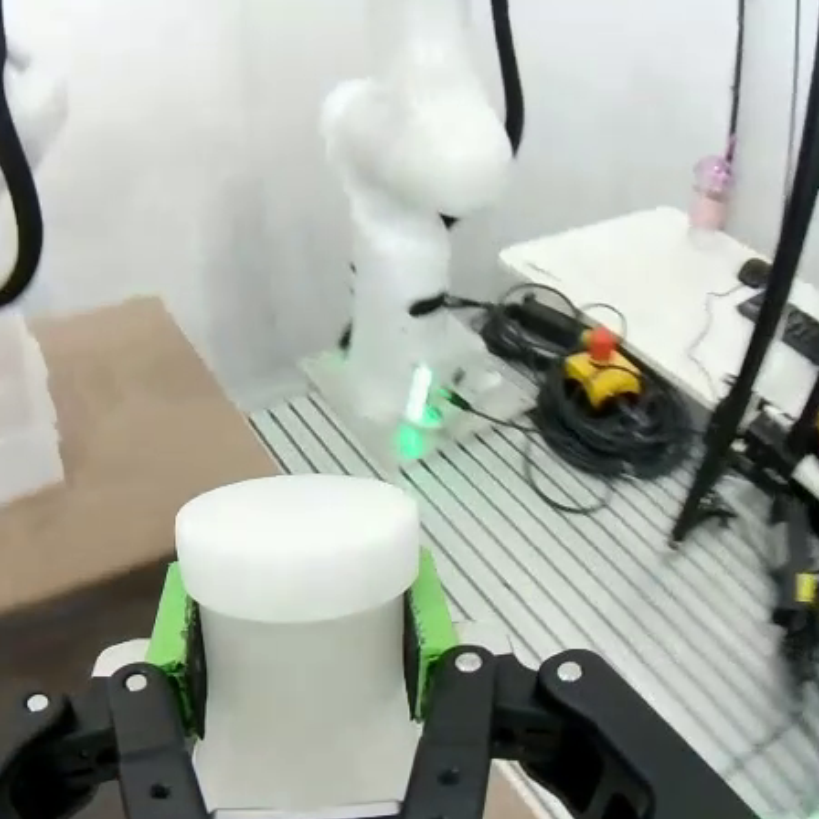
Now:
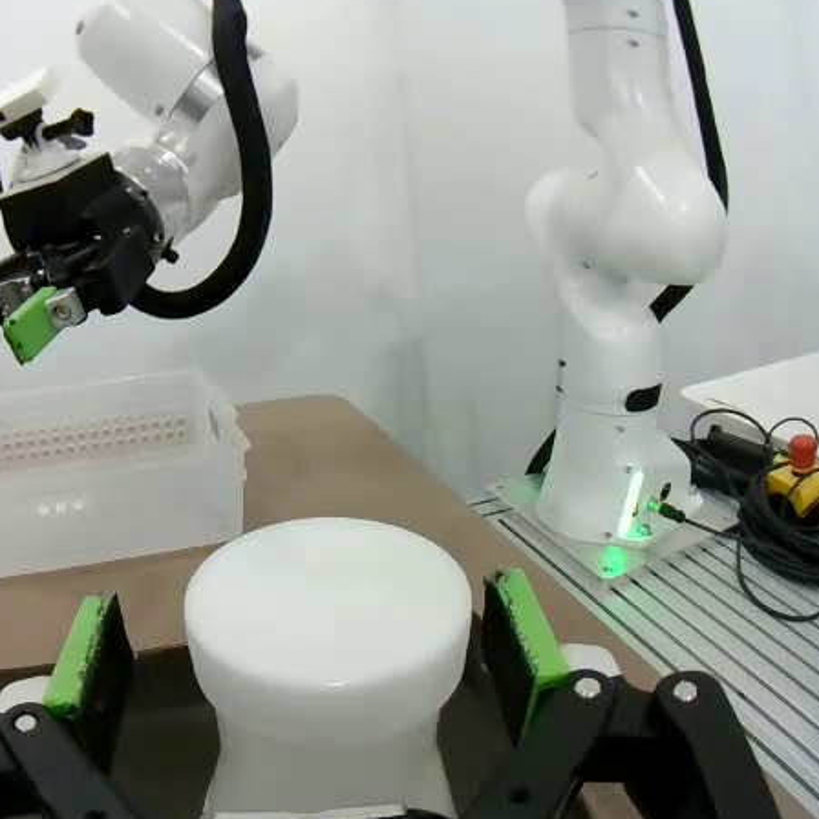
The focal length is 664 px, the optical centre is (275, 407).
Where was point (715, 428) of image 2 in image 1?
[527, 298]
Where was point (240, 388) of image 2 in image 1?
[84, 249]
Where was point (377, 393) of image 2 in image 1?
[218, 239]
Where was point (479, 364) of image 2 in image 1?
[318, 204]
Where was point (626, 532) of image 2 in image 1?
[417, 416]
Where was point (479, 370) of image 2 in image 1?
[319, 209]
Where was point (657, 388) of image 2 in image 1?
[440, 297]
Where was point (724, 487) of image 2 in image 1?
[528, 360]
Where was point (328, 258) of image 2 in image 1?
[161, 118]
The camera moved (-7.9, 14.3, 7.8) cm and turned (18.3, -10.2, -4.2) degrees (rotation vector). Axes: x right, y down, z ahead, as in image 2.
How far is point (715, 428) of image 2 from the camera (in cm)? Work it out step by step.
Match in image 1: (527, 298)
Lens distortion: too large to triangulate
Depth ≈ 84.8 cm
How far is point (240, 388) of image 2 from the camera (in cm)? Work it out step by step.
Match in image 1: (84, 249)
Lens distortion: too large to triangulate
Depth ≈ 146.6 cm
